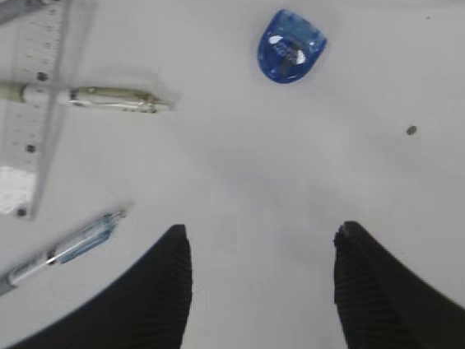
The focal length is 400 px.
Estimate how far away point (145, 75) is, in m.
0.269
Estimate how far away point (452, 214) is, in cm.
28.0
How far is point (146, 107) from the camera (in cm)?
27.3
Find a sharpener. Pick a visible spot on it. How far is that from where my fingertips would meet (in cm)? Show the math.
Where the fingertips would meet: at (260, 234), depth: about 12.1 cm
Sharpener: at (290, 46), depth: about 24.4 cm
Forward = object depth - fingertip depth = 24.4 - 12.1 = 12.3 cm
Right of the fingertips: about 1.6 cm
Down from the fingertips: about -8.8 cm
Total distance = sqrt(forward^2 + right^2 + down^2) = sqrt(12.3^2 + 1.6^2 + (-8.8)^2) = 15.2 cm
